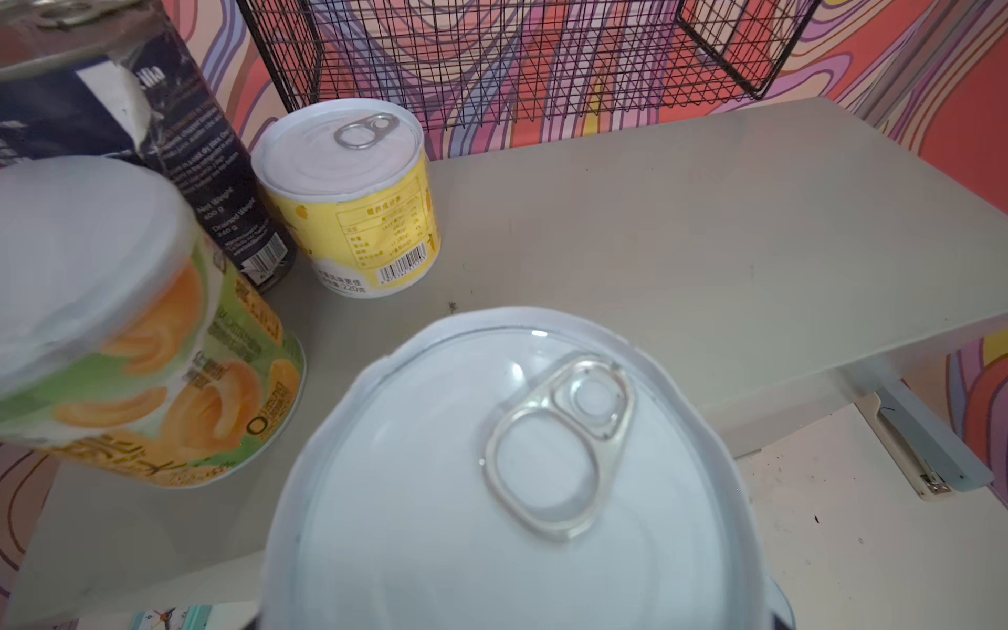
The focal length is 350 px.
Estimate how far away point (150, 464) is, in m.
0.116
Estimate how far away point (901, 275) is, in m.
0.201
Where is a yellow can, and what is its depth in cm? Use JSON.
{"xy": [341, 158], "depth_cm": 15.9}
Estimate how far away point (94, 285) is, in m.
0.085
